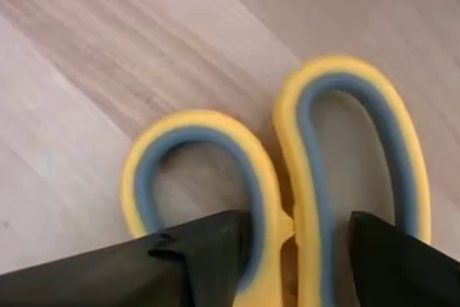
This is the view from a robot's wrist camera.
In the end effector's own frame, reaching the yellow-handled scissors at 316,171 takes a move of 0.7 centimeters right, 1.9 centimeters up and 0.4 centimeters back.
